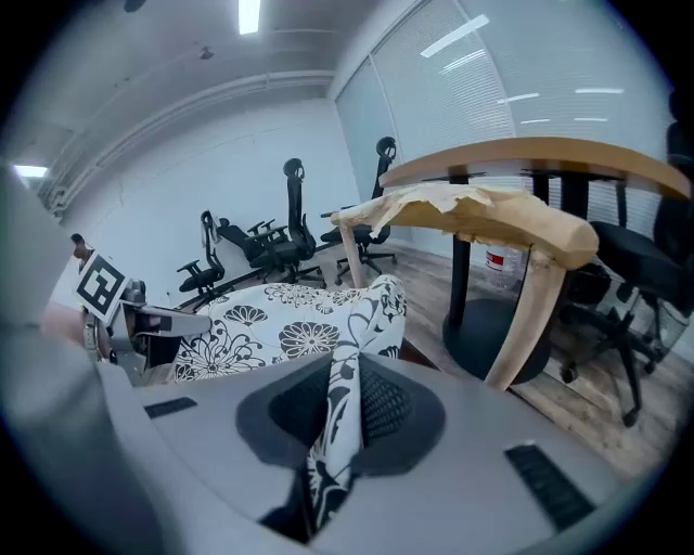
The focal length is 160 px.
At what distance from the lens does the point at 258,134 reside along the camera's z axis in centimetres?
163.7

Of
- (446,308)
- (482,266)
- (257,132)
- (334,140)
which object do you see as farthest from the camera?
(334,140)

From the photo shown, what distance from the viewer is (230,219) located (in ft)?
6.196

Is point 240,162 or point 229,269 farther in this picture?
point 229,269

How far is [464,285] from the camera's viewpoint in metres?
0.631

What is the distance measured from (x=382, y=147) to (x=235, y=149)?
1.961 metres

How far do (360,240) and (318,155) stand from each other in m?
1.687

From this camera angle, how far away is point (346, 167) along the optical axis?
2.223 meters

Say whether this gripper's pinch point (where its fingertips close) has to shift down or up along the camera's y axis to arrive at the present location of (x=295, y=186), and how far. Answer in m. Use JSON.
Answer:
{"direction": "up", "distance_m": 0.725}

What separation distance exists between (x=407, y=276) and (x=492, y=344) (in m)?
0.802

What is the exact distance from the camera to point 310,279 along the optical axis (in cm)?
145.4

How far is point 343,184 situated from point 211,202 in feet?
6.200

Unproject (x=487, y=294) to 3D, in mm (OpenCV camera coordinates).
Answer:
(869, 132, 840)

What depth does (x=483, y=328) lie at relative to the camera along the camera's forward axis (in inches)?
25.13

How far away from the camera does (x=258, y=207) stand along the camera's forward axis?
1994 mm

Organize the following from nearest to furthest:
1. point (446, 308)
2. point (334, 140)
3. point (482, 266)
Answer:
point (446, 308) → point (482, 266) → point (334, 140)

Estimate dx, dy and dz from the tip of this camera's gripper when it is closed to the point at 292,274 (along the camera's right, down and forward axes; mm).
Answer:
(-528, -40, 1386)

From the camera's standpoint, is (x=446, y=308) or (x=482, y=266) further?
(x=482, y=266)

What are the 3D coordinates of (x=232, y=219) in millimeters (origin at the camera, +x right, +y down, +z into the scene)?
(-1593, -739, 1901)

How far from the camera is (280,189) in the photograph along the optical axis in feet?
6.630

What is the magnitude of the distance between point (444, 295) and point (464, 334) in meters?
0.368

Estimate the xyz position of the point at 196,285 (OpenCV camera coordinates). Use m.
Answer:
(-1.741, 0.141, 1.467)

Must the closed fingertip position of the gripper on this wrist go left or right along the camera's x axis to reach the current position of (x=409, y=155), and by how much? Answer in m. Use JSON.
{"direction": "right", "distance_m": 0.585}

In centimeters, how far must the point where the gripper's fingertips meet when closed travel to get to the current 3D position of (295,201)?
131.4

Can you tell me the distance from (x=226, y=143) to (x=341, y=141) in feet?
5.342

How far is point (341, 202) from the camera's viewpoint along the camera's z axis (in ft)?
7.827

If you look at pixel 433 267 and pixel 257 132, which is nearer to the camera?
pixel 433 267
